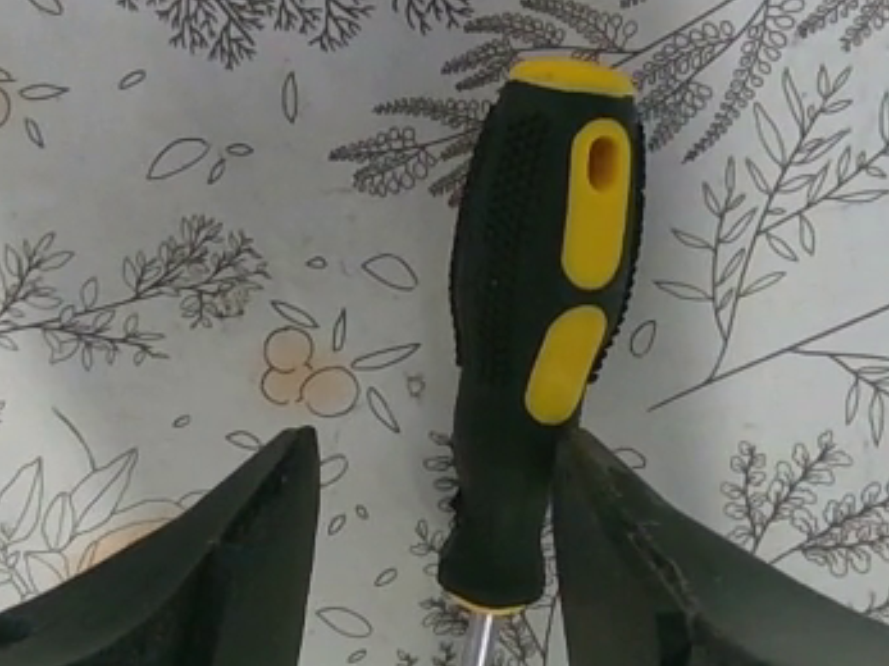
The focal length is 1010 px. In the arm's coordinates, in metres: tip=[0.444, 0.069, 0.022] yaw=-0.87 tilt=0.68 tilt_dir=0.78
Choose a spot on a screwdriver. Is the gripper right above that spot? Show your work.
Screwdriver: at (544, 247)
Going straight down, the gripper lands at: (440, 420)
Error right in the image ~ 0.016 m
Error up in the image ~ 0.032 m
Image right, in the arm's axes = (cos(yaw), sin(yaw)) = (cos(-0.87), sin(-0.87)) = (0.645, -0.764)
Image up, in the arm's axes = (-sin(yaw), cos(yaw)) = (0.764, 0.645)
Move = error right * image right + error up * image up = 0.016 * (0.645, -0.764) + 0.032 * (0.764, 0.645) = (0.035, 0.008) m
New position = tip + move = (0.444, 0.069) + (0.035, 0.008) = (0.479, 0.077) m
Distance to move = sqrt(0.035**2 + 0.008**2) = 0.036 m
Lined up (within 0.02 m)? 0.036 >= 0.02, so no
